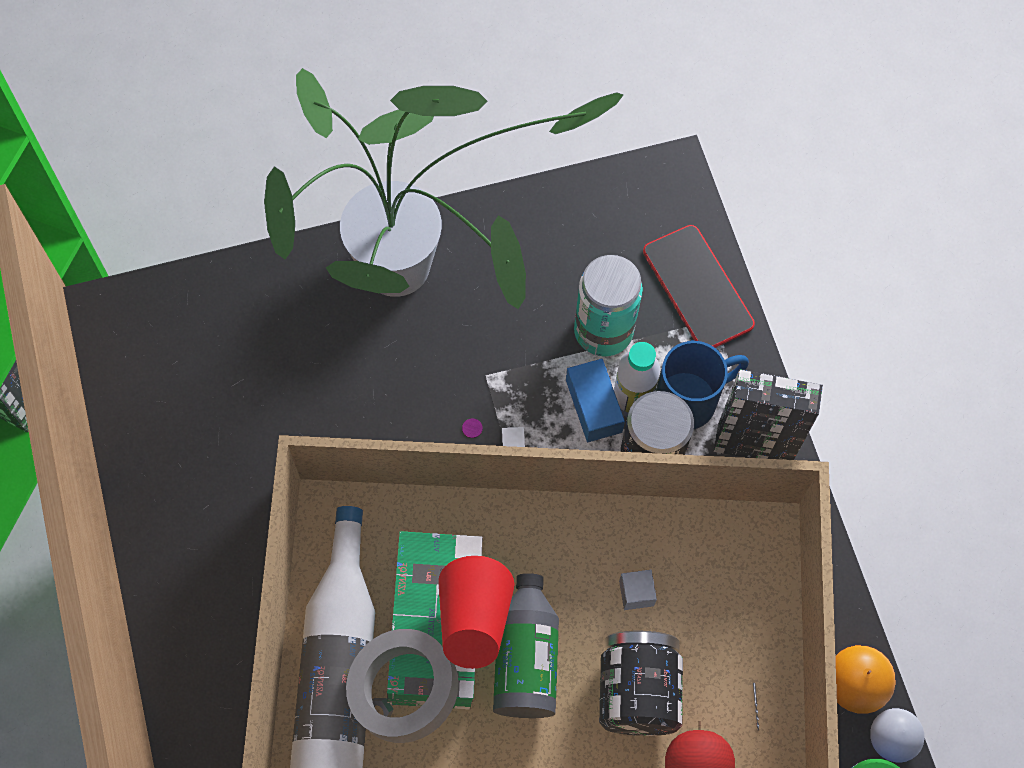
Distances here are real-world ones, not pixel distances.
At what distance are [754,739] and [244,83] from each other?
5.943 feet

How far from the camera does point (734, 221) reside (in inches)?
113.11

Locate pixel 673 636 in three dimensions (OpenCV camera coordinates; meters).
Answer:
(0.173, 0.271, 1.637)

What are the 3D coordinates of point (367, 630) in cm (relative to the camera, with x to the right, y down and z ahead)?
(-15.6, 26.6, 164.7)

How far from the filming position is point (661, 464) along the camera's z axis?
65.53 inches

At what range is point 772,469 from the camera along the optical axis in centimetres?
166.3

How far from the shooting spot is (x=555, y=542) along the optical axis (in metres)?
1.75

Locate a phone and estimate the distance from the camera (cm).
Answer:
(698, 287), 186.3 cm

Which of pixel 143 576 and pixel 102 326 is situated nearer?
pixel 143 576

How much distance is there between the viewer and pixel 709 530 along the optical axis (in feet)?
5.75

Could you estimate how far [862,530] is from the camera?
104.23 inches

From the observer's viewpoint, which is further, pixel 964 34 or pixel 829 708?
pixel 964 34

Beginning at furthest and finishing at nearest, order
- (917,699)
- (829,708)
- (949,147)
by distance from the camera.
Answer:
(949,147), (917,699), (829,708)

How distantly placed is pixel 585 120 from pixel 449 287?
13.17 inches

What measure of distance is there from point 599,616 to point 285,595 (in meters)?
0.35

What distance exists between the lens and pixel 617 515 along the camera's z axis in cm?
175.9

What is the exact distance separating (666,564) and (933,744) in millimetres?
1008

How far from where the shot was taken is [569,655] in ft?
5.57
